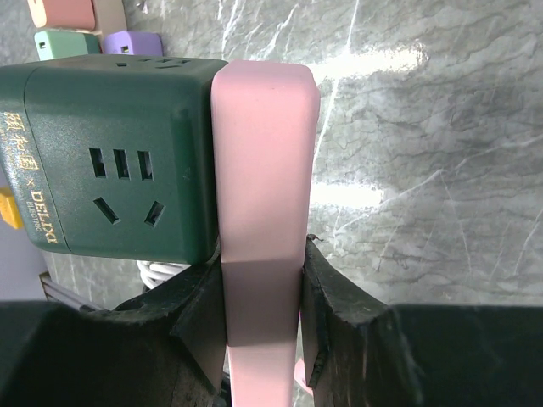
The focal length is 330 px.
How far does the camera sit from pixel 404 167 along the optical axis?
0.22 m

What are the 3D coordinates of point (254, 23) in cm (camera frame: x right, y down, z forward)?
(-1.8, -13.4, 24.9)

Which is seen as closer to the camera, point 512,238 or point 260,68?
point 260,68

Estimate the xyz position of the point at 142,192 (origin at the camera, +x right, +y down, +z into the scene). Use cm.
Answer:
(-3.7, -0.2, 9.0)

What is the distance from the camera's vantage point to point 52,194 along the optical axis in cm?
9.2

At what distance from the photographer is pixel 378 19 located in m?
0.20

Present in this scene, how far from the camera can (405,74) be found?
0.656 feet

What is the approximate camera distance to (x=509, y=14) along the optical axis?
16.5 cm

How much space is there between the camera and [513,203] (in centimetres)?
18.7

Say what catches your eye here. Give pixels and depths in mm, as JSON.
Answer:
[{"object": "pink strip", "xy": [263, 170], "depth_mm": 91}, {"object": "green cube", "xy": [110, 170], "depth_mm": 87}]

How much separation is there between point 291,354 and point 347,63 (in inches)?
7.07

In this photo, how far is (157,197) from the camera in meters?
0.09

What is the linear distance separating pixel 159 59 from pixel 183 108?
41mm

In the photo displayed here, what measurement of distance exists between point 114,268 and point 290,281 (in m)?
0.49

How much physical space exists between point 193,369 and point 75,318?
37 millimetres

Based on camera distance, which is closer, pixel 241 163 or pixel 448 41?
pixel 241 163

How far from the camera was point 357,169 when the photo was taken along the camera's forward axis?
23.6 cm

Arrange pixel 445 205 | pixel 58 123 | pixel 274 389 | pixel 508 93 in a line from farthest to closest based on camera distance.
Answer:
1. pixel 445 205
2. pixel 508 93
3. pixel 274 389
4. pixel 58 123
